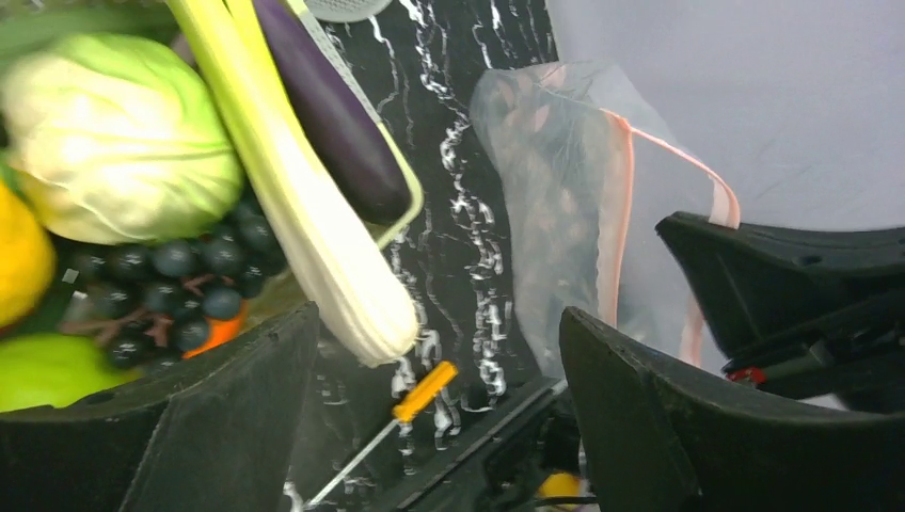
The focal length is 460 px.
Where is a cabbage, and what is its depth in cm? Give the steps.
Location: (124, 159)
Edge pixels: (68, 36), (157, 240)
Size in pixels = sqrt((157 - 68)^2 + (240 - 36)^2) = 223 px
Real size ≈ 9.0 cm
Depth = focal length * real size / size in pixels = 460 * 9.0 / 223 = 18.6 cm
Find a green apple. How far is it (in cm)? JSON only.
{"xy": [54, 367], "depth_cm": 19.9}
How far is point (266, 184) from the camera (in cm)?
22.4
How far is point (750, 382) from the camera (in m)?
0.214
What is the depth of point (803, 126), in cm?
49.0
